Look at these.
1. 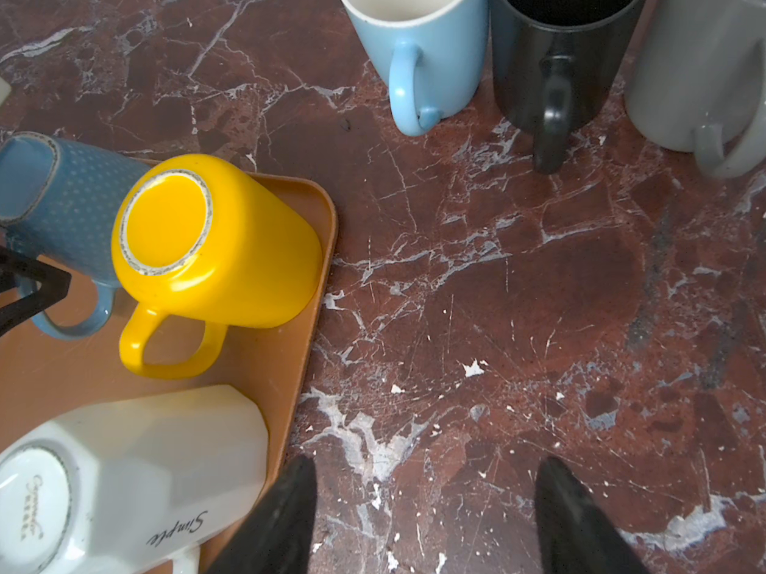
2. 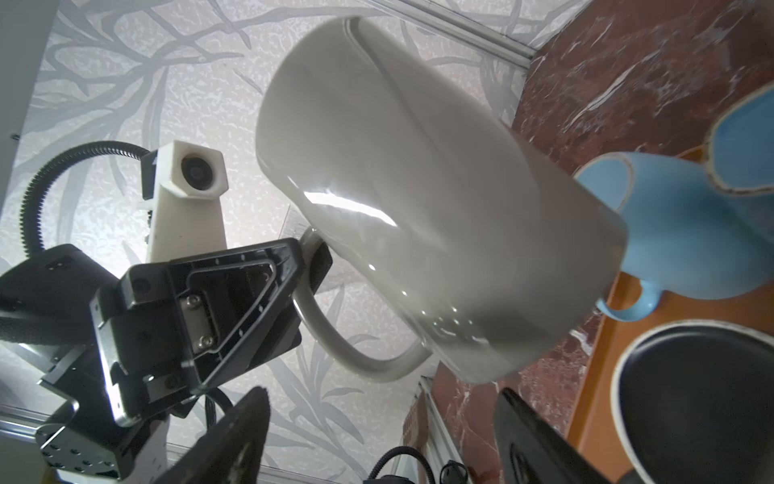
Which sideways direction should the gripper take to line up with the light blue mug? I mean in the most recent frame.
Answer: right
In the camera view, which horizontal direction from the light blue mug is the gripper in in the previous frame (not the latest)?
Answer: right
